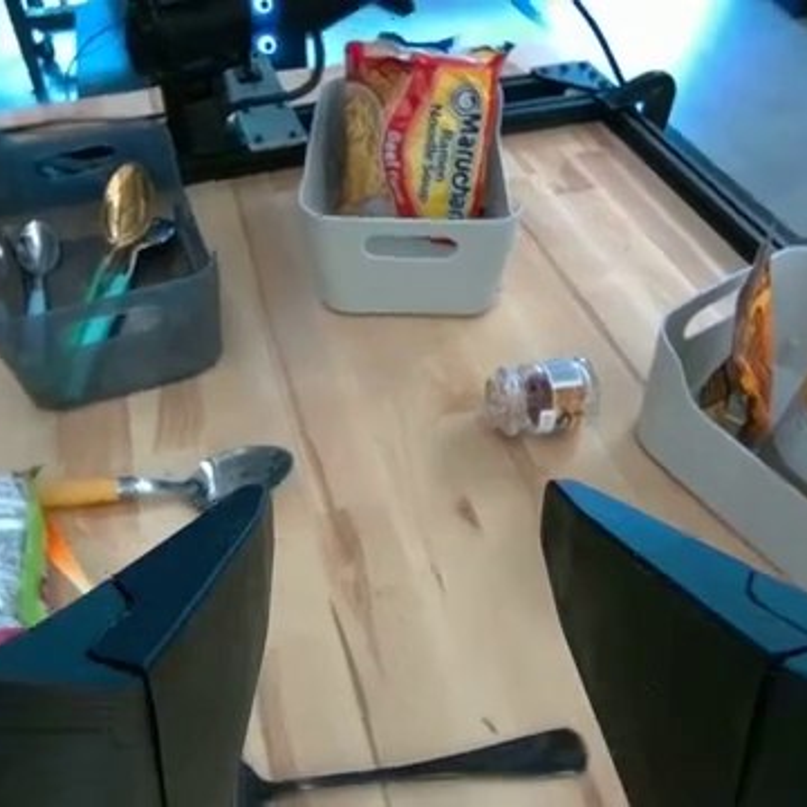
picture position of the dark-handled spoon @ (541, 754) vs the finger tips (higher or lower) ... Lower
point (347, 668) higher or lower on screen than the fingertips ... Lower
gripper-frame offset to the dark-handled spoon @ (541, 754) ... 2.7 inches right; 7.6 inches down; 5.5 inches forward
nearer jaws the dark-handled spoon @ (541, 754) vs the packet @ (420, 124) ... The dark-handled spoon
